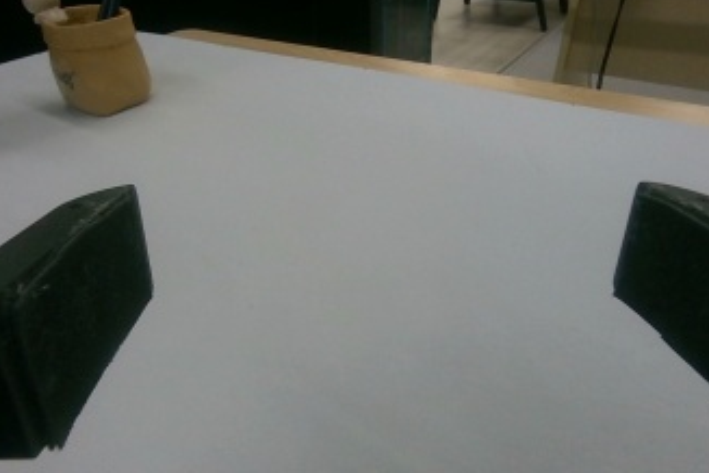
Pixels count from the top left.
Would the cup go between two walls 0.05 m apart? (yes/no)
no
